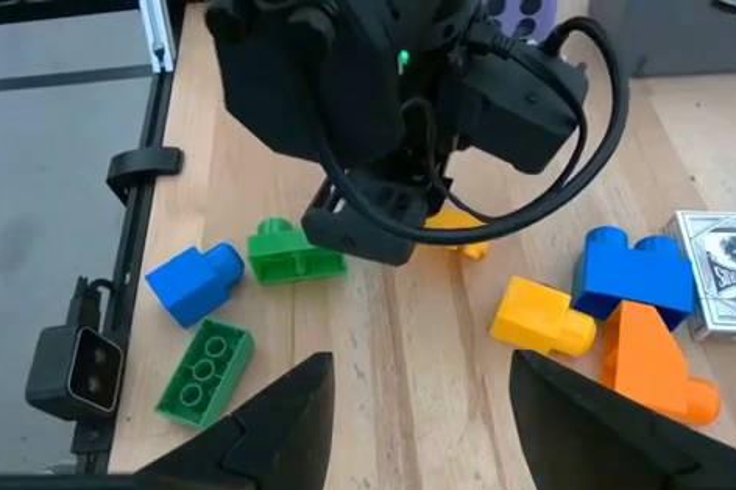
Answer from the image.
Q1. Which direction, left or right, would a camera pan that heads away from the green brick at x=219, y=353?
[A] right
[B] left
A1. [A]

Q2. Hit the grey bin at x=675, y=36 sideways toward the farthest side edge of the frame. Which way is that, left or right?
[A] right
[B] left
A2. [B]

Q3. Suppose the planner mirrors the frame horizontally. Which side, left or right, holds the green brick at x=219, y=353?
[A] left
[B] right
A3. [B]

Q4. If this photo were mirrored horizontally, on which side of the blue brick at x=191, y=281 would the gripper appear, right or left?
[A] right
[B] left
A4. [B]

